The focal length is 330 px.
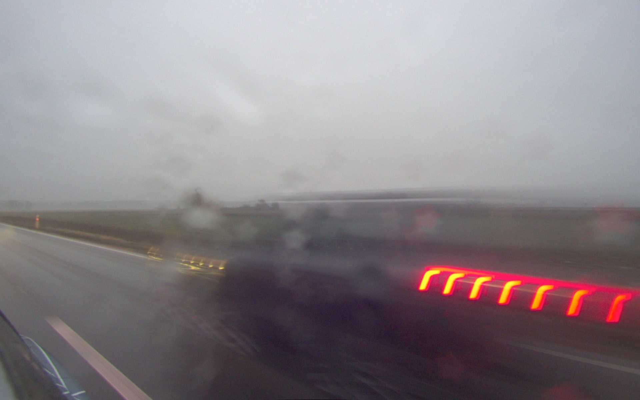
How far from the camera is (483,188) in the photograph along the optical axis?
2037 mm

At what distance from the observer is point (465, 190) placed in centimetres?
212

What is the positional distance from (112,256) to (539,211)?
474 inches

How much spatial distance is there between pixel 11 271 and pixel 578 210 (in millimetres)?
10683

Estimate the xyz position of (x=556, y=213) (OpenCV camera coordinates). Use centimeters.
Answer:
(125, 7, 172)

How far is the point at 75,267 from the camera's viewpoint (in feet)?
28.1

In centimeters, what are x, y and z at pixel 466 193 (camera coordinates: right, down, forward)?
(96, -4, 210)

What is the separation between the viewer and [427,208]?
2152 mm

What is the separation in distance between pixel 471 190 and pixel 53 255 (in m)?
13.4

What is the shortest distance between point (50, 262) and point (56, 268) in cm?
128

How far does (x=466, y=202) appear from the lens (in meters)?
2.03

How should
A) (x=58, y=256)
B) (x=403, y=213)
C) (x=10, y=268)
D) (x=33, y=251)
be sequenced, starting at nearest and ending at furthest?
(x=403, y=213) < (x=10, y=268) < (x=58, y=256) < (x=33, y=251)

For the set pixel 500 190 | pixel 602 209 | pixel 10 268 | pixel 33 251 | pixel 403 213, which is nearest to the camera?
pixel 602 209

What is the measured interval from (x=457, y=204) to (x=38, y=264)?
36.3 feet

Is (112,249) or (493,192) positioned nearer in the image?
(493,192)

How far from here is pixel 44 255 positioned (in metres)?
11.0

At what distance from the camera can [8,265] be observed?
348 inches

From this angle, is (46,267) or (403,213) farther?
(46,267)

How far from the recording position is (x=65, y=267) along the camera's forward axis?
8.47 metres

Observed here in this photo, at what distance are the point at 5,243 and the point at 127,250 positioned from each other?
6.75 metres

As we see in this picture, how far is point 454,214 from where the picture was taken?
78.4 inches

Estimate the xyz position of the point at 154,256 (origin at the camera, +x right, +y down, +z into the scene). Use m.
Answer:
(-5.68, 1.98, 11.81)
